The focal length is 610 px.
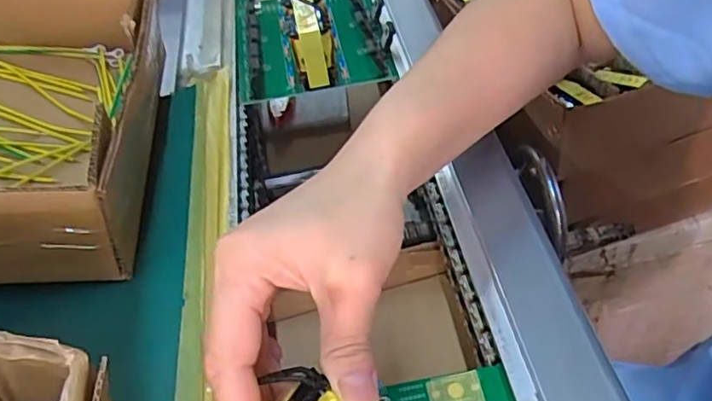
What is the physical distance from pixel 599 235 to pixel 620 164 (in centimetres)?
7.3

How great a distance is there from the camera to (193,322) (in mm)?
311

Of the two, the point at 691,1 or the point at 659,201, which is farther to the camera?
the point at 659,201

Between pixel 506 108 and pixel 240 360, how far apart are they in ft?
0.707

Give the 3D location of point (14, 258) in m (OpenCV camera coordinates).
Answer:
(-0.174, 0.029, 0.323)

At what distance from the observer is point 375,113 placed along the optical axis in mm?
298

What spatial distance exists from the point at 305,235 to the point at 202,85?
27.1 centimetres

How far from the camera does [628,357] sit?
0.834 metres

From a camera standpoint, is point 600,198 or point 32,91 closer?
point 32,91

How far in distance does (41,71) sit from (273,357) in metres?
0.325

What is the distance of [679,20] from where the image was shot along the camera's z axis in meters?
0.294

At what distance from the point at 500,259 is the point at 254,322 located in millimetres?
161

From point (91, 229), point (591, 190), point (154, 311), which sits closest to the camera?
point (91, 229)

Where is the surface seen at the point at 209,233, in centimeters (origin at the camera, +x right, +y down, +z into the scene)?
(-8.6, 1.9, 36.6)

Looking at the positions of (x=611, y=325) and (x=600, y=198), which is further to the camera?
(x=611, y=325)

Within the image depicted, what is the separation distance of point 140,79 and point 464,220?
216 millimetres

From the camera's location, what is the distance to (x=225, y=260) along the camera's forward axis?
0.770ft

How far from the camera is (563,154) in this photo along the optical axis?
1.584 feet

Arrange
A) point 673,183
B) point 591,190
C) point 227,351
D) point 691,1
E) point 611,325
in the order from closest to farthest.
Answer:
point 227,351
point 691,1
point 591,190
point 673,183
point 611,325

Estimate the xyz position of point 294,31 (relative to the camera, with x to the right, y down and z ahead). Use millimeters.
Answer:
(-45, -126, 460)

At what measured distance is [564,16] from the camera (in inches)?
14.02

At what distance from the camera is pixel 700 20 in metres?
0.283

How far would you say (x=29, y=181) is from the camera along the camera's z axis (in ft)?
1.277
